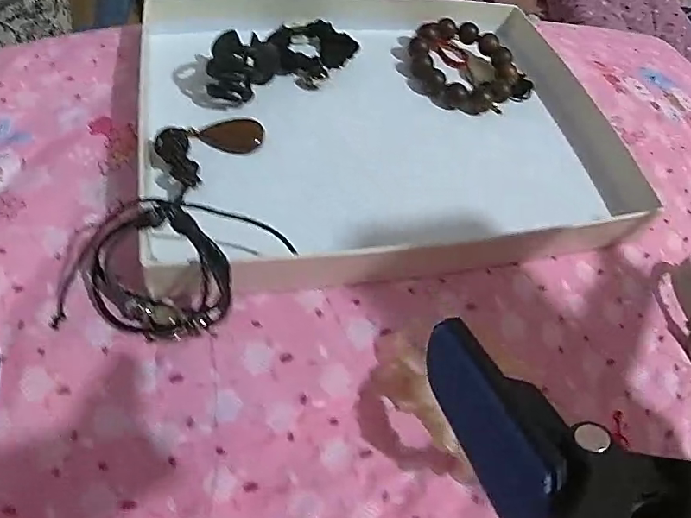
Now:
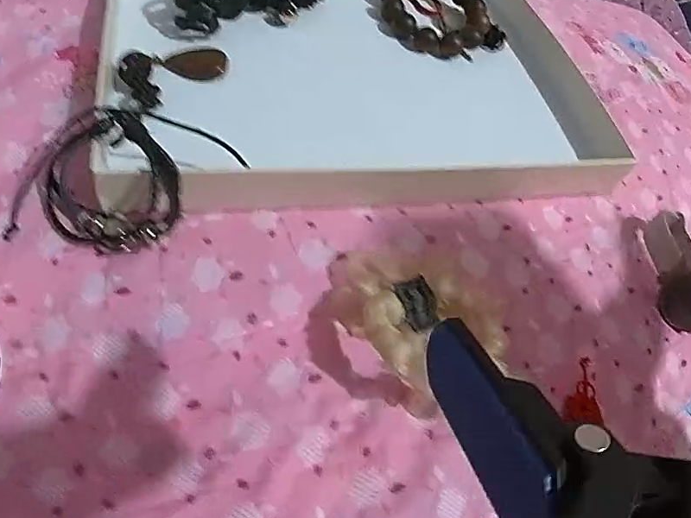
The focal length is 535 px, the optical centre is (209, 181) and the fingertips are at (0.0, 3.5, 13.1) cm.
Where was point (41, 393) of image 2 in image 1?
[100, 481]
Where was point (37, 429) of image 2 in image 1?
[99, 516]
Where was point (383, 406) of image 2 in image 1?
[430, 476]
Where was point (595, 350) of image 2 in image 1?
[627, 402]
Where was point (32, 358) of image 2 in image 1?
[89, 448]
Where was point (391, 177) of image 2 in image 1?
[432, 251]
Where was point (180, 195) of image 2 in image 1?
[230, 284]
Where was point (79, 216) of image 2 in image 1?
[126, 303]
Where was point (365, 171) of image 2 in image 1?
[407, 248]
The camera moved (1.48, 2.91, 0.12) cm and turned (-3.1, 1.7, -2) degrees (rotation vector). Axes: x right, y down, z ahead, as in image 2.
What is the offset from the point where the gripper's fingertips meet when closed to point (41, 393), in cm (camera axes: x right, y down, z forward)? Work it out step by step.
Match in image 1: (100, 481)
Lens distortion: too large to triangulate
Depth by eye ~ 21.4 cm
Right of the camera ~ -7.4 cm
Down from the camera ~ 9.4 cm
From the fingertips = (right, down, depth) - fingertips = (-7.4, 9.4, 21.4) - (0.0, 3.5, 13.1) = (-7.4, 5.9, 8.3) cm
If I closed now, would that point be between the fingertips? no
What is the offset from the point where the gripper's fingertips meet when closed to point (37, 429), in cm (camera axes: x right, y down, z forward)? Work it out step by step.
Match in image 1: (99, 516)
Lens distortion: too large to triangulate
Depth by eye ~ 20.3 cm
Right of the camera ~ -7.4 cm
Down from the camera ~ 10.7 cm
From the fingertips = (right, down, depth) - fingertips = (-7.4, 10.7, 20.3) - (0.0, 3.5, 13.1) = (-7.4, 7.2, 7.2) cm
If I closed now, would that point be between the fingertips? no
